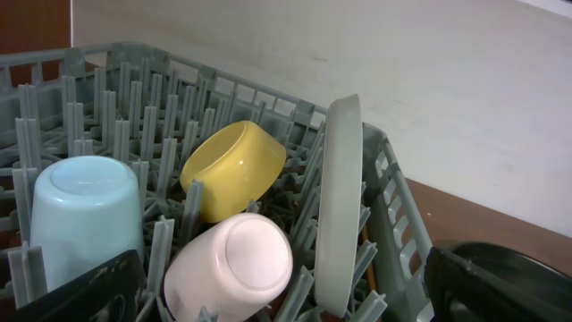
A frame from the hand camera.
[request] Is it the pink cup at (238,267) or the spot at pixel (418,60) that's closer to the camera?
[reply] the pink cup at (238,267)
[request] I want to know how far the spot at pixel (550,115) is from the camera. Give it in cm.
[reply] 53.8 centimetres
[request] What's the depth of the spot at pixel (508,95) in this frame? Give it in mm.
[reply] 535 millimetres
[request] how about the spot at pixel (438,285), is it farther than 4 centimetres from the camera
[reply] yes
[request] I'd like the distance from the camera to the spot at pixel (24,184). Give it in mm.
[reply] 200 millimetres
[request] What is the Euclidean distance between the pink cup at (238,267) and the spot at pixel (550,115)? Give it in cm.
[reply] 65.8 centimetres
